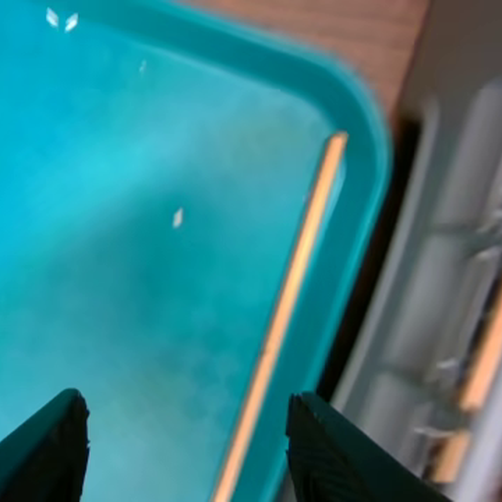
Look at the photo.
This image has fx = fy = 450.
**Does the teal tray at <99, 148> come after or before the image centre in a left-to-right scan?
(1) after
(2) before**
2

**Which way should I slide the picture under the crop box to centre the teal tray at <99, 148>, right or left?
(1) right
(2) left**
1

